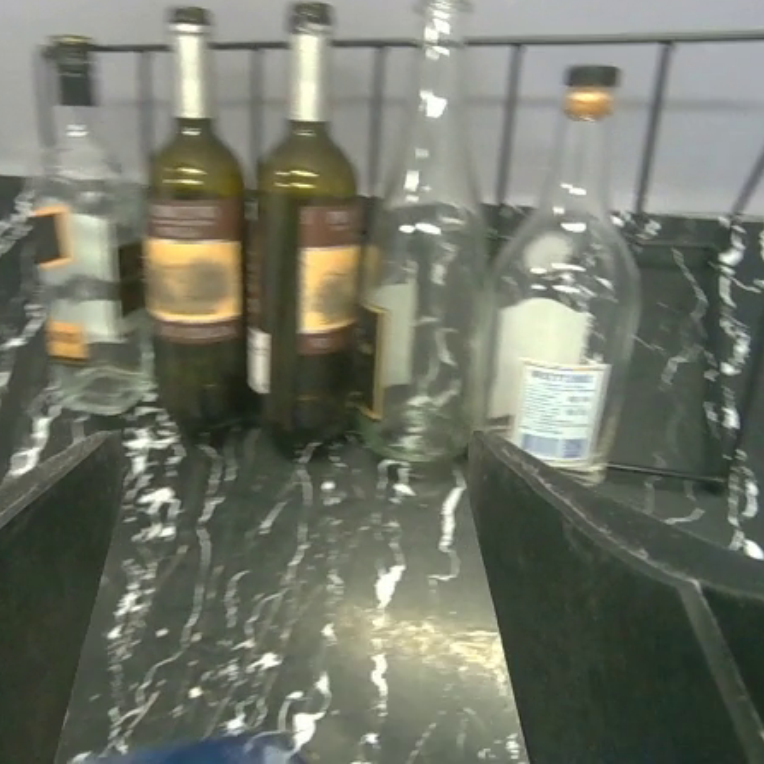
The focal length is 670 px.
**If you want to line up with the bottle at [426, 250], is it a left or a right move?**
Right, no doubt.

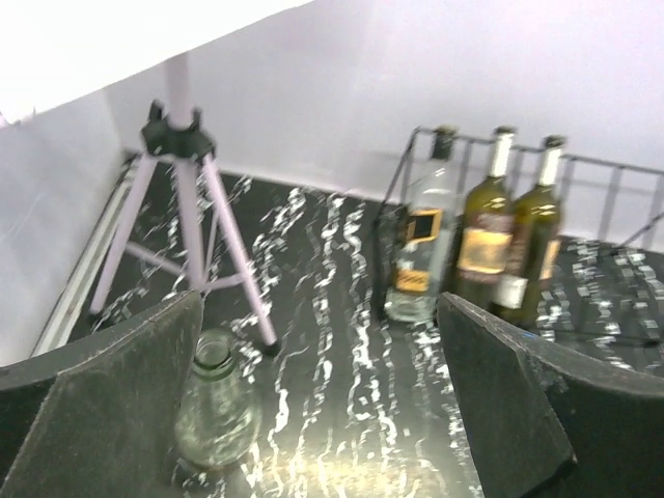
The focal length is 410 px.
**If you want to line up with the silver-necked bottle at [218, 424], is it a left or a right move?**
Left, no doubt.

